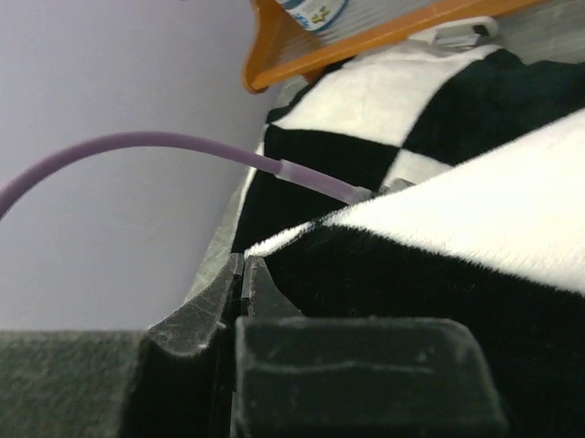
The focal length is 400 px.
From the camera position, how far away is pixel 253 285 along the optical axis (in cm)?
11.2

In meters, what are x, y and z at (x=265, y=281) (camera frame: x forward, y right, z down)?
(0.115, -0.008, 0.018)

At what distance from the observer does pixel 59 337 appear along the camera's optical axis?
0.107ft

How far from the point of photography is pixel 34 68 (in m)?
0.525

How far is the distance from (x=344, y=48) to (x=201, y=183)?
0.397 metres

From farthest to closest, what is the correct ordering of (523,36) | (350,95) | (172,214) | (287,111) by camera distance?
(172,214) → (523,36) → (287,111) → (350,95)

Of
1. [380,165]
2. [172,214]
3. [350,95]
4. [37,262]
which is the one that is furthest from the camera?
[172,214]

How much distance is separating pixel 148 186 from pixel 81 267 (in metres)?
0.169

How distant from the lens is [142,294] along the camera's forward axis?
2.235 feet

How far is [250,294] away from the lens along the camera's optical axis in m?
0.103

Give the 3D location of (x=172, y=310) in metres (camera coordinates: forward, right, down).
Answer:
(0.721, -0.224, 0.170)

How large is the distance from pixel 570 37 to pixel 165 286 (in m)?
0.659

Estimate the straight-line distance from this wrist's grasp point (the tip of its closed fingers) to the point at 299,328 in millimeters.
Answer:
115

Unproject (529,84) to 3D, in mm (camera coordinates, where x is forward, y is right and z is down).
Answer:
(234, 135, -77)

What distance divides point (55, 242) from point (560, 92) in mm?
631

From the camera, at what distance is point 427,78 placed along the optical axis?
278mm

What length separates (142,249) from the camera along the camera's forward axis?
666 mm

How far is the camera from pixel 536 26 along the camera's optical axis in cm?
44.0

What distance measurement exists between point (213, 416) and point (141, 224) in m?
0.644

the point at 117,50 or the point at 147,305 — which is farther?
the point at 147,305

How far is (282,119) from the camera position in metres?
0.361

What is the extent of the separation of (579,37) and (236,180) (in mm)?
530

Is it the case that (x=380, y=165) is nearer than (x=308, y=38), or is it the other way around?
(x=380, y=165)

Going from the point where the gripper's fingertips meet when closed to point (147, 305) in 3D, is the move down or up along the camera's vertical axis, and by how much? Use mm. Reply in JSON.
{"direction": "down", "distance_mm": 137}

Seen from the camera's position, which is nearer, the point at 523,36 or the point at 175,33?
the point at 523,36

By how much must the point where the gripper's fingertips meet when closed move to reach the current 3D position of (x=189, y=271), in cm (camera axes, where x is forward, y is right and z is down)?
(57.8, -17.5, 8.0)

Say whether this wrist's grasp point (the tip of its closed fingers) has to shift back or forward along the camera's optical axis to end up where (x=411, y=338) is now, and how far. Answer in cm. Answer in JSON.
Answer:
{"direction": "back", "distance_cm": 11.3}
